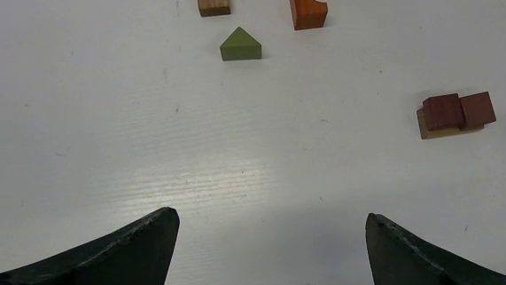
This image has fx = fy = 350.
Compared with panning right, does panning the camera left carry more or less chance of the dark brown cube seen at (441, 110) blocking the middle of the view?
=> Less.
If paint floods the photo upward from the bottom, does the dark brown cube seen at (441, 110) stay clear of it longer than the olive-green triangle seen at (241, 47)?
=> No.
Trading the positions of the olive-green triangle and the dark brown cube seen at (441, 110), which of them, the olive-green triangle or the dark brown cube seen at (441, 110), moves to the right?
=> The olive-green triangle.
